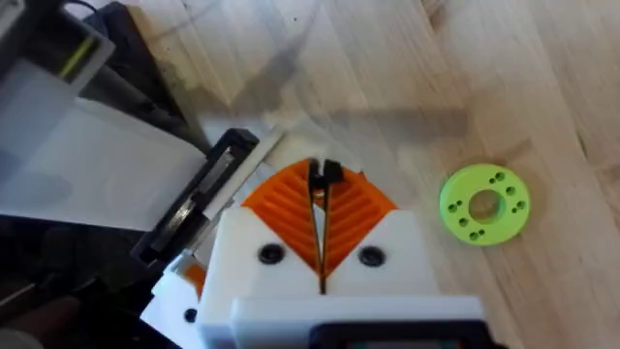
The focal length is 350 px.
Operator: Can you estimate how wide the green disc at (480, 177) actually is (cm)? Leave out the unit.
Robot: 8.9
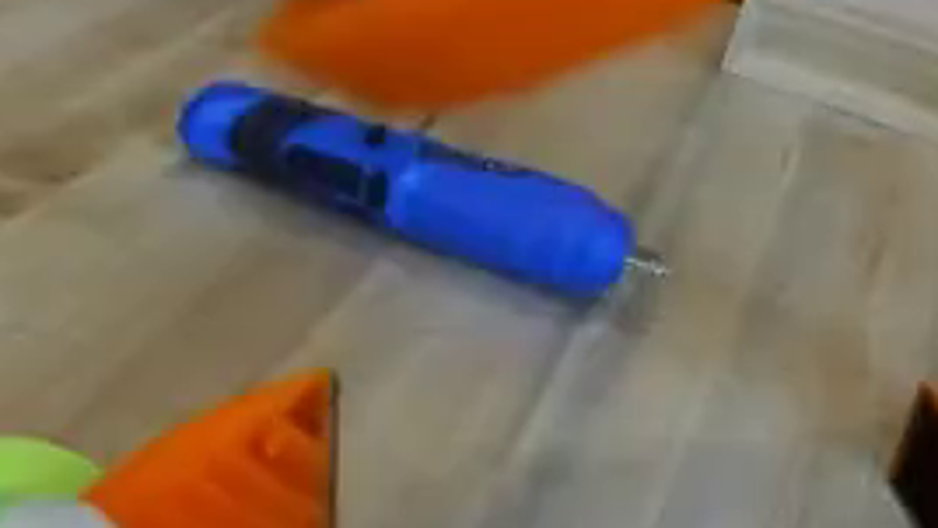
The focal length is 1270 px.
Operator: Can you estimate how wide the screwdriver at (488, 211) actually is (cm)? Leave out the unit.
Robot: 4.3
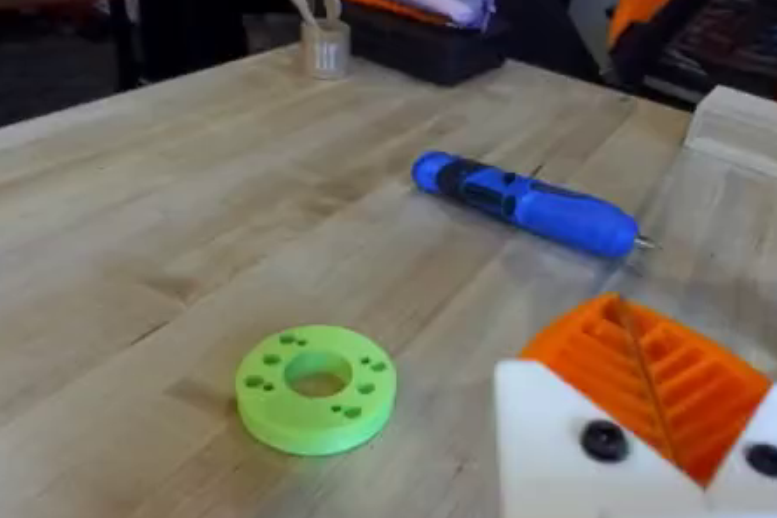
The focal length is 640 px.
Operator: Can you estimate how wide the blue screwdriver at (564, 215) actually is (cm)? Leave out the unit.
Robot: 4.3
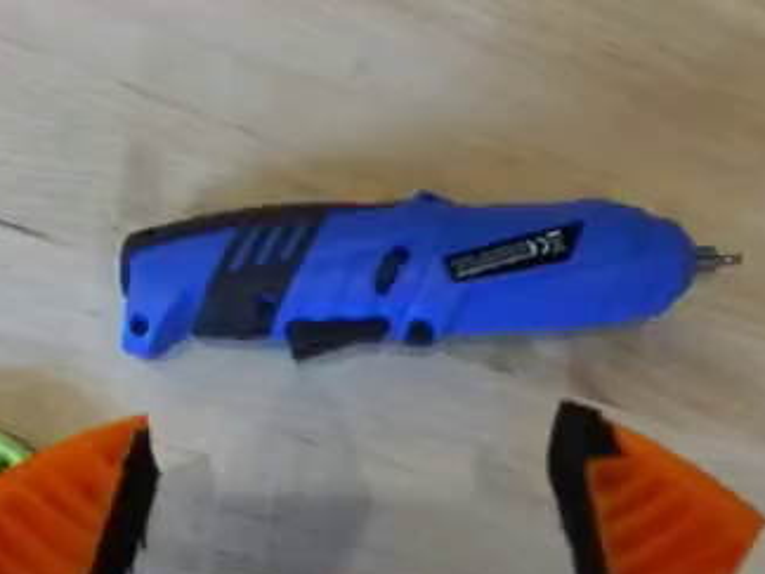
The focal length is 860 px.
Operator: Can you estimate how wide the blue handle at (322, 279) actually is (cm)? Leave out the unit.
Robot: 4.9
